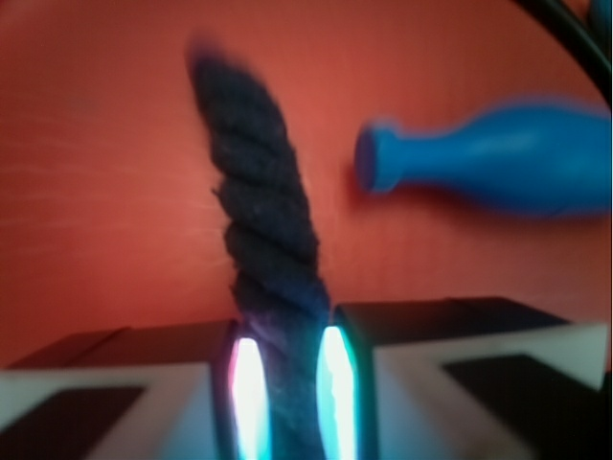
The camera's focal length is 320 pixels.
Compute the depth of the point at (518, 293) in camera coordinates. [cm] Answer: 10.5 cm
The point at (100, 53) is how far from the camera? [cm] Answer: 9.5 cm
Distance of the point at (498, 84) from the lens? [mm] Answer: 110 mm
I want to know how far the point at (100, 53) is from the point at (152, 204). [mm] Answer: 53 mm
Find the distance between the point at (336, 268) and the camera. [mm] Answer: 99 mm
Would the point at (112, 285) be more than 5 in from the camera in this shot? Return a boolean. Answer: False
